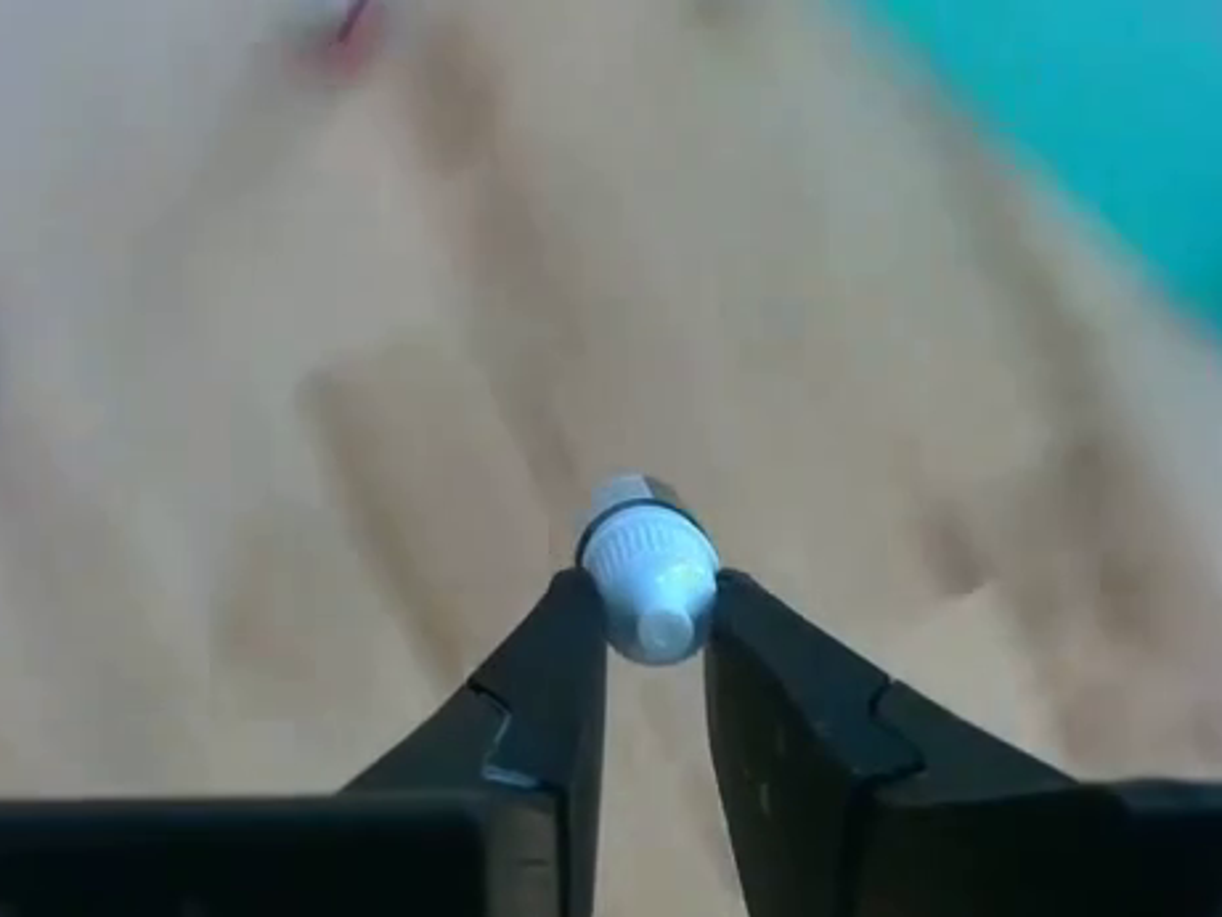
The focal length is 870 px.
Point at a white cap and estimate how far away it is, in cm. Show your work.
Position in the image: (648, 552)
Edge pixels: (600, 587), (712, 545)
Span in the image = √((712 − 600)² + (587 − 545)²) = 120 px
Physical span ≈ 1.5 cm
Distance = focal length × physical span ÷ span in the image = 870 × 1.5 ÷ 120 = 10.9 cm
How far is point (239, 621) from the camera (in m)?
0.19
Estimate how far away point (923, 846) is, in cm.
5.4
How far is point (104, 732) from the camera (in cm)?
18.6
